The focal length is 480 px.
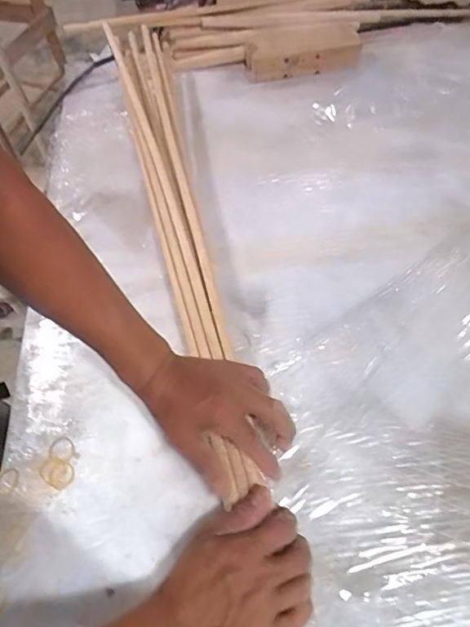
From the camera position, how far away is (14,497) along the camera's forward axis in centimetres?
53.0

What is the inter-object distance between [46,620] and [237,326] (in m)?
0.368

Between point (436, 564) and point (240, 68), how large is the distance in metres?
0.895

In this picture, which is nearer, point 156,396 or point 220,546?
point 220,546

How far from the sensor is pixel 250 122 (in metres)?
0.871

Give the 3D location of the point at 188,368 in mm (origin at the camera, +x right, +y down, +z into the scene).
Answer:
(-49, 57, 501)

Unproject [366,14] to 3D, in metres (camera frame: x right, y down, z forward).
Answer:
(0.275, -0.624, 1.004)

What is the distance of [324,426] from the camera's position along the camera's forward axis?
54.2 centimetres

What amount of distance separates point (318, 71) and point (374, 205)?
34.5 centimetres

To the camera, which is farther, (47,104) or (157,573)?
(47,104)

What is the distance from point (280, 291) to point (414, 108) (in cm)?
47.3

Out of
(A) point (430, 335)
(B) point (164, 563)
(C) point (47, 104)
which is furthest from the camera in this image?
(C) point (47, 104)

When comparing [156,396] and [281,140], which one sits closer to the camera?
[156,396]

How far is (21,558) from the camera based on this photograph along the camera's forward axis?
0.491 metres

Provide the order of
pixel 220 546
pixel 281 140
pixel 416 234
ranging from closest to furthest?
pixel 220 546, pixel 416 234, pixel 281 140

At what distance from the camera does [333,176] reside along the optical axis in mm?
760

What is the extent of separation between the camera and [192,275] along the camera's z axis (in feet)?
2.005

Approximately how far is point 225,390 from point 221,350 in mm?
83

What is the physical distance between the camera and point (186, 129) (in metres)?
0.817

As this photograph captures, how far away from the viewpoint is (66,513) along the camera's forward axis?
508 millimetres

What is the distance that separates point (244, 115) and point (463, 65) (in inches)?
16.93

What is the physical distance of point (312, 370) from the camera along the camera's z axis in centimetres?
58.3

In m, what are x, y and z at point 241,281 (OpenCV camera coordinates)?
(0.008, -0.045, 0.665)
